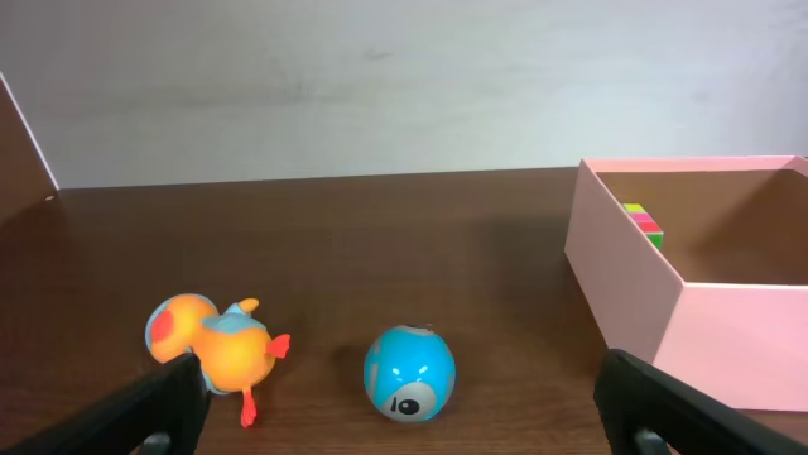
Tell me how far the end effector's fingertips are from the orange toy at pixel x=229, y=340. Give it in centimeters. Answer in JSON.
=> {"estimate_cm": 22}
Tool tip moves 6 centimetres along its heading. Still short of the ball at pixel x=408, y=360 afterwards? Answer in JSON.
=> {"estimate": true}
